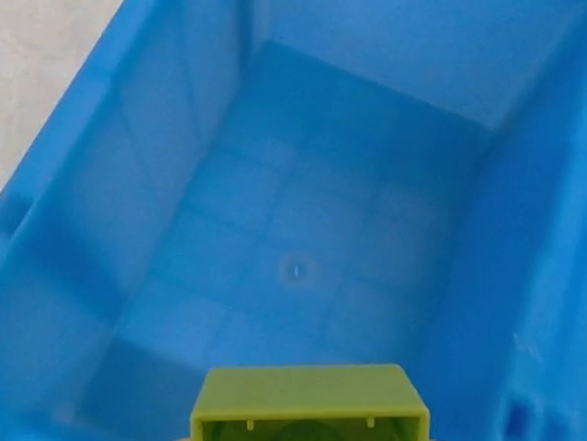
**Question:** Next: the surface at <373, 67> or the surface at <96, 438>, which is closer to the camera?
**Answer:** surface at <96, 438>

**Question:** More than 34 cm between the camera and the surface at <227, 58>?
**Answer:** nope

**Question:** farther from camera: the surface at <343, 332> or the surface at <522, 209>?
**Answer:** surface at <343, 332>

**Question:** What's the distance to the surface at <234, 155> from the camera position (centimetres)? A rough figure will do. Just the number.
**Answer:** 28

**Question:** What's the z-distance of the surface at <449, 337> from the camera (centimetres)? A rough figure will do. Just the number.
**Answer:** 22

